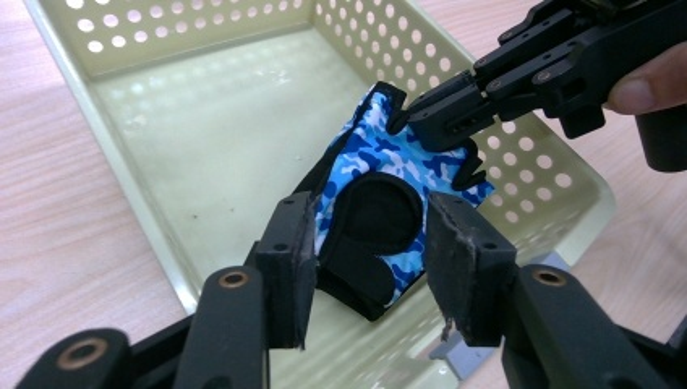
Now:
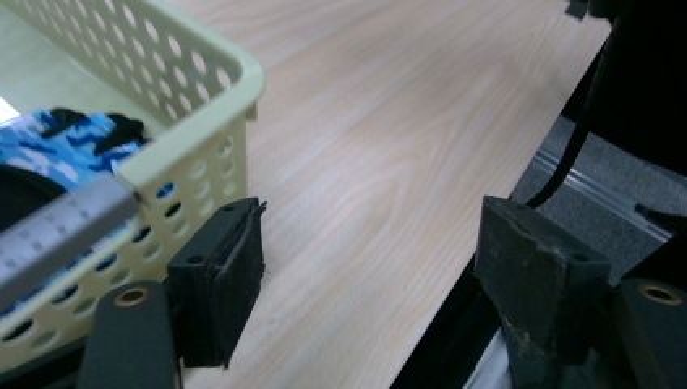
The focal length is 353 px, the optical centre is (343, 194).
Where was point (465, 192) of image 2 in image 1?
[661, 277]
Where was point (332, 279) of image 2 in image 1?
hidden
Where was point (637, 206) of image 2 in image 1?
out of view
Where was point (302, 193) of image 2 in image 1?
hidden
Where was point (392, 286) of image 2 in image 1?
hidden
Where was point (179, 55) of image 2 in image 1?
[519, 146]
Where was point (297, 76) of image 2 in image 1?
hidden
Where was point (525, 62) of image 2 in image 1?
out of view
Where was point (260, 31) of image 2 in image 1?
hidden
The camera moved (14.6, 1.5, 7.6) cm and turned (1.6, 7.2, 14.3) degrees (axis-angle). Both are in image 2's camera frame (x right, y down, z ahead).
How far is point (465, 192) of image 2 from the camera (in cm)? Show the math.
Match in image 1: (661, 277)
Lens distortion: small
With the camera's turn undone = (661, 277) rotated by (-1.6, -7.2, -14.3) degrees = (600, 210)
Disparity in x = 600 - 465 = 135 px
Pixels from centre = 600 - 343 = 257 px
Depth = (focal length × move right - pixels from centre × move ahead) / disparity = (353 × 14.6 - 257 × 7.6) / 135 = (5153.8 - 1953.2) / 135 = 3200.6 / 135 = 23.7 cm
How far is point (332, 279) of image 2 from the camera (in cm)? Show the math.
Match in image 1: hidden, so can't triangulate
Depth ≈ 17.9 cm
